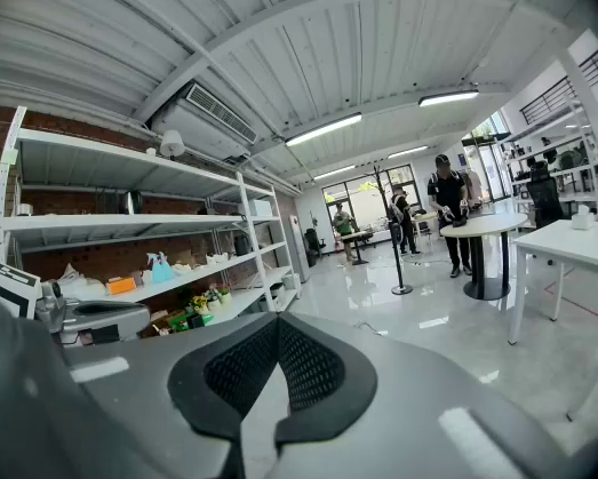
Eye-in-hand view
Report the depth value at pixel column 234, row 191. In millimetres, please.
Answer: ~2039 mm
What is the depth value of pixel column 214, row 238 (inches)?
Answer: ~76.8 in
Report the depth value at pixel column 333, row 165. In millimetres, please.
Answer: ~4651 mm
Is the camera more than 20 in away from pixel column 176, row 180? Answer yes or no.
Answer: yes
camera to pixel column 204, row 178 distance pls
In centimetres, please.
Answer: ~138.0 cm
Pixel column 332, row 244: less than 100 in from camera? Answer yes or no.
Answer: no
